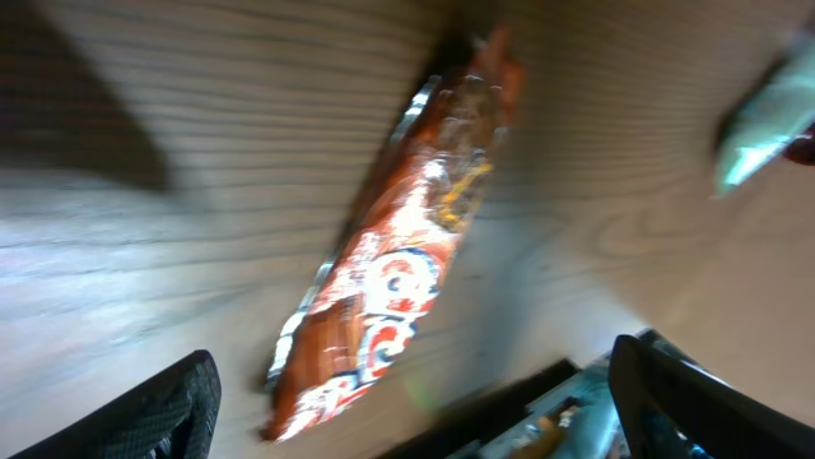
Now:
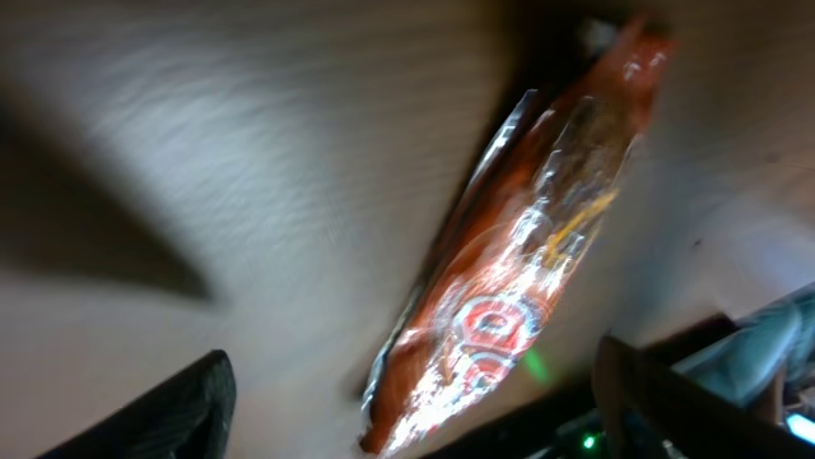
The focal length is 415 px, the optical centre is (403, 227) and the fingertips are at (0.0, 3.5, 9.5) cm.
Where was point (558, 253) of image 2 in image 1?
[452, 213]
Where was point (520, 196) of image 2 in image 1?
[426, 152]
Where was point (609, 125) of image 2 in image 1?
[485, 103]
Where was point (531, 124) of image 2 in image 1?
[434, 98]
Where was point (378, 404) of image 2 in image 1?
[283, 387]
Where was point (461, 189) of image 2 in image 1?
[379, 155]
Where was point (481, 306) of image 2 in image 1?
[388, 264]
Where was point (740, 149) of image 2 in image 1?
[565, 183]
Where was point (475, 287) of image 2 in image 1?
[384, 242]
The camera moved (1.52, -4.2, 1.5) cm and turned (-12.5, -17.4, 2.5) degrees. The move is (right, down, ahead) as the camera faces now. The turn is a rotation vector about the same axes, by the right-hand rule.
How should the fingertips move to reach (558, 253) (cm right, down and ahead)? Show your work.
Match in image 1: (452, 213)
Lens distortion: small
Corrected for the turn = (452, 213) rotated by (12.5, 17.4, -2.5) degrees = (591, 108)
Parallax in y = 108 - 253 = -145 px
Pixels from centre = 108 - 227 = -119 px
Depth = (focal length * move down - pixels from centre * move ahead) / parallax = (415 * (-4.2) - (-119) * 1.5) / (-145) = (-1743 - (-178.5)) / (-145) = -1564.5 / (-145) = 10.8 cm
Right of the camera = (x - centre x) * depth / focal length = (558 - 403) * 10.8 / 415 = 4.0 cm
Down from the camera = (y - centre y) * depth / focal length = (253 - 227) * 10.8 / 415 = 0.7 cm
From the fingertips = (right, down, depth) - fingertips = (4.0, 0.7, 10.8) - (0.0, 3.5, 9.5) = (4.0, -2.8, 1.3) cm
If I closed now, would that point be between the fingertips? no
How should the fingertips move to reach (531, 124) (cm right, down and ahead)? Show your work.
Match in image 1: (434, 98)
Lens distortion: small
Corrected for the turn = (434, 98) rotated by (12.5, 17.4, -2.5) degrees = (570, -30)
Parallax in y = -30 - 124 = -154 px
Pixels from centre = -30 - 227 = -257 px
Depth = (focal length * move down - pixels from centre * move ahead) / parallax = (415 * (-4.2) - (-257) * 1.5) / (-154) = (-1743 - (-385.5)) / (-154) = -1357.5 / (-154) = 8.8 cm
Right of the camera = (x - centre x) * depth / focal length = (531 - 403) * 8.8 / 415 = 2.7 cm
Down from the camera = (y - centre y) * depth / focal length = (124 - 227) * 8.8 / 415 = -2.2 cm
From the fingertips = (right, down, depth) - fingertips = (2.7, -2.2, 8.8) - (0.0, 3.5, 9.5) = (2.7, -5.7, -0.7) cm
If I closed now, would that point be between the fingertips? no
